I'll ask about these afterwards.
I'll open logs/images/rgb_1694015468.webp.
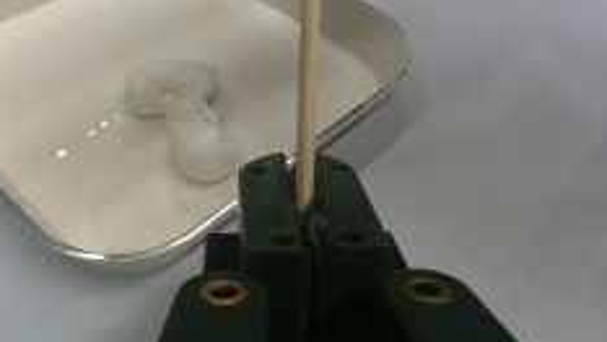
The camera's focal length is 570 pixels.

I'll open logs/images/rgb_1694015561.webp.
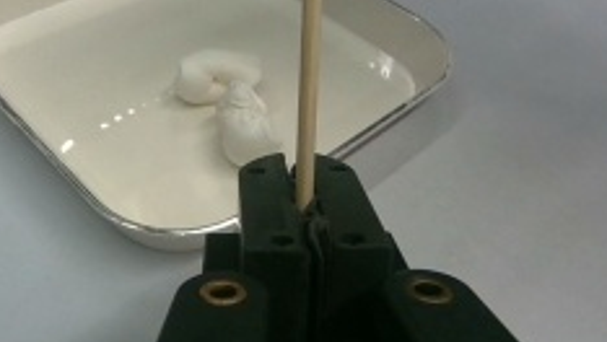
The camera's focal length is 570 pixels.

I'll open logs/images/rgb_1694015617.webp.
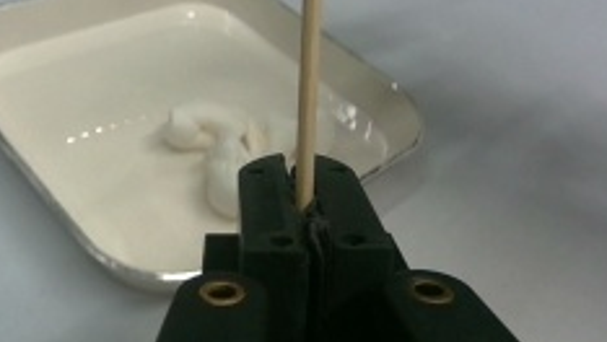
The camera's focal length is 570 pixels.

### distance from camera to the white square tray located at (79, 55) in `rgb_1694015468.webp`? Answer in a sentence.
Looking through the camera, the white square tray located at (79, 55) in `rgb_1694015468.webp` is about 214 millimetres away.

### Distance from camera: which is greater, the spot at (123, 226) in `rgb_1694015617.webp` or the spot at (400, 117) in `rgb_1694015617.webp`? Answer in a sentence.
Of the pair the spot at (123, 226) in `rgb_1694015617.webp` and the spot at (400, 117) in `rgb_1694015617.webp`, the one farther out is the spot at (400, 117) in `rgb_1694015617.webp`.

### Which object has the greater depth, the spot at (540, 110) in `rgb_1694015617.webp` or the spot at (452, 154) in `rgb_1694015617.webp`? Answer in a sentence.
Comparing the spot at (540, 110) in `rgb_1694015617.webp` with the spot at (452, 154) in `rgb_1694015617.webp`, the object at greater depth is the spot at (540, 110) in `rgb_1694015617.webp`.

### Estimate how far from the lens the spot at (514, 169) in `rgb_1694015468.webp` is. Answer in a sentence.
Seen from the camera, the spot at (514, 169) in `rgb_1694015468.webp` lies at a depth of 202 millimetres.

